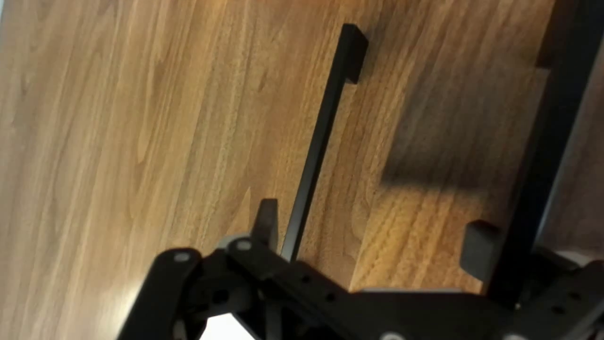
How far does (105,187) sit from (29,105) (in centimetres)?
18.7

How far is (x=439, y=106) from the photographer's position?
0.236 meters

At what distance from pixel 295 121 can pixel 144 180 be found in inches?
7.00

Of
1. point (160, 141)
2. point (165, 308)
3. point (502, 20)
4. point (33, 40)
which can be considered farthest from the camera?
point (33, 40)

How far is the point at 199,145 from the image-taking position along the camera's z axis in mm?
323

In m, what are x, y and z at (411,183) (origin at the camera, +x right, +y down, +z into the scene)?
(0.075, 0.009, 0.241)

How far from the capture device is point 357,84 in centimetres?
26.1

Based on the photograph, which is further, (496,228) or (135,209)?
(135,209)

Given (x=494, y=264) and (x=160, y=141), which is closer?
(x=494, y=264)

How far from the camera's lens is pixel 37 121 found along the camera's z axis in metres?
0.438

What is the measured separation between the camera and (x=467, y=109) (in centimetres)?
22.8

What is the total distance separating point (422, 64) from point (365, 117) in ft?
0.174

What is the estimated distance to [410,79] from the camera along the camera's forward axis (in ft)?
0.803

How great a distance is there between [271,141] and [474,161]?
6.07 inches

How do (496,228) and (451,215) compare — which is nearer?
(496,228)

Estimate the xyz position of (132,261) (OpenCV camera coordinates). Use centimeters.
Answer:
(-17.4, 9.2, 35.3)

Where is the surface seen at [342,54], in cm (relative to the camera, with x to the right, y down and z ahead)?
(2.6, -7.9, 23.3)

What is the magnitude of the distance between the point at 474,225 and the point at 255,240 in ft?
0.316

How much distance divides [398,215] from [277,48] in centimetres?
16.9

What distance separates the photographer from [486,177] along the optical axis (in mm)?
221

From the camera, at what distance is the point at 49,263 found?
41.3 centimetres

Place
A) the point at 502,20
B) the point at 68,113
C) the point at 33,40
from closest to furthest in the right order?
the point at 502,20 < the point at 68,113 < the point at 33,40

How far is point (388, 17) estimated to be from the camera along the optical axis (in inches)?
10.01
